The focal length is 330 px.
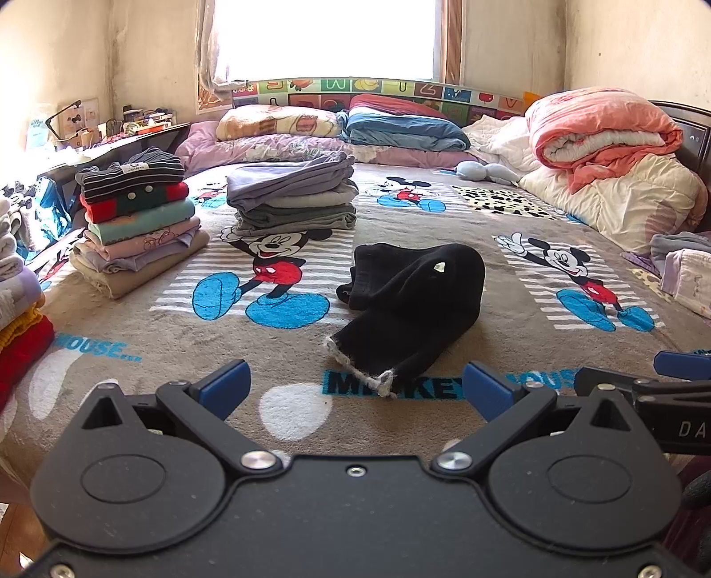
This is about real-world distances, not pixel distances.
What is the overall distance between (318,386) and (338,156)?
504 millimetres

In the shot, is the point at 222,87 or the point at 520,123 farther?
the point at 222,87

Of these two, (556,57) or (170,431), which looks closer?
(170,431)

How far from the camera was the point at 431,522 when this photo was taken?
0.044m

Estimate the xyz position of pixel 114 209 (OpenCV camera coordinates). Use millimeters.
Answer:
(-389, -126, 413)

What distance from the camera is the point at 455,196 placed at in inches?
36.41

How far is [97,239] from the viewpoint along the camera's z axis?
418 millimetres

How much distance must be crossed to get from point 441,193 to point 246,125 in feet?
3.190

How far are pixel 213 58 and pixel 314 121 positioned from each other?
72.9 centimetres

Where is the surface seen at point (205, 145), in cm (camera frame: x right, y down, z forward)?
(-72.3, -68.1, 134.6)

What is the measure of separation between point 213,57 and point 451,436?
1.899 m

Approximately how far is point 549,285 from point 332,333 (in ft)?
1.271

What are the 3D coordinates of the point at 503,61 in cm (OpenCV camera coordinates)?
(84.3, -131.5, 144.4)

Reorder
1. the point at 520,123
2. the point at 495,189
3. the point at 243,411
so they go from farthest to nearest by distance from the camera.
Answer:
the point at 520,123
the point at 495,189
the point at 243,411

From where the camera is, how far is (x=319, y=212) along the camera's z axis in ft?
2.198

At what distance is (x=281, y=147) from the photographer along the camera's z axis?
4.238 ft

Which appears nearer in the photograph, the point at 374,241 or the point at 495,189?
the point at 374,241

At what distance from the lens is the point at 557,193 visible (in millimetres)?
915

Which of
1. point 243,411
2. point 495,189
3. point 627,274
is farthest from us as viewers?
point 495,189

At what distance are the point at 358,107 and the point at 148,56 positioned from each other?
145.8 cm

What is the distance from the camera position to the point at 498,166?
3.675ft

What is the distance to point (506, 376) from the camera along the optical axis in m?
0.337

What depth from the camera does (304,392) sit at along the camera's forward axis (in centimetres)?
31.6
